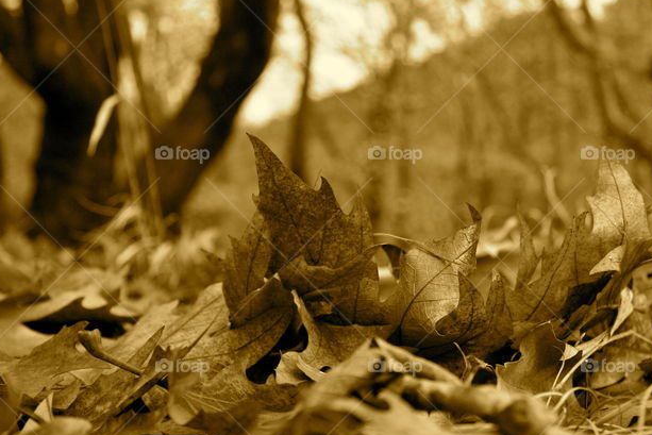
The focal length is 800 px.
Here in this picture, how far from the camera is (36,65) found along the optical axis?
466cm

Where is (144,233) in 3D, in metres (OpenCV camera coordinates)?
(-0.41, 0.03, 1.84)

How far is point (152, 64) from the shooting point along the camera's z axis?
1334cm

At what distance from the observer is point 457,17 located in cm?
1297

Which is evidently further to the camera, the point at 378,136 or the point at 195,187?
the point at 378,136

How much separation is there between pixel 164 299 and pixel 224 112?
12.6 ft

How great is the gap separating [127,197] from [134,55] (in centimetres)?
138

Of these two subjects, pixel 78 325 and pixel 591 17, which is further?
pixel 591 17

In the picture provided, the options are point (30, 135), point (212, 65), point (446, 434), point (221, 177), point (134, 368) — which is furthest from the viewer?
point (30, 135)

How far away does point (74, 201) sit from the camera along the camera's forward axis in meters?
4.73

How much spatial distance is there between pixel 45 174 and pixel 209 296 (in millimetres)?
4506

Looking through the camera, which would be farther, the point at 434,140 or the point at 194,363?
the point at 434,140

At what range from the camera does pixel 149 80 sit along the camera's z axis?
1191cm

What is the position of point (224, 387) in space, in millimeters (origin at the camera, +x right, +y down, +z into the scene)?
(-63, 107, 515)

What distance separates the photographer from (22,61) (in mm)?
4771

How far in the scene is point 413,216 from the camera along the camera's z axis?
12.2 m

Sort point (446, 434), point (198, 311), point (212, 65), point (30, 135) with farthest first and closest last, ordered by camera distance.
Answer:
point (30, 135), point (212, 65), point (198, 311), point (446, 434)

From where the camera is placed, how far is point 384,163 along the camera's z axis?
12.0 meters

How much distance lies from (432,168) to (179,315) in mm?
15545

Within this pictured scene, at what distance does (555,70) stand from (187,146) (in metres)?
9.23

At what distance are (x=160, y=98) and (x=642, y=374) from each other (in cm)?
1127

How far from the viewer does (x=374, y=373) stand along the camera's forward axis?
1.30 feet

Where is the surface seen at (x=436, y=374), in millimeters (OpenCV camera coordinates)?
(55, 78, 399)
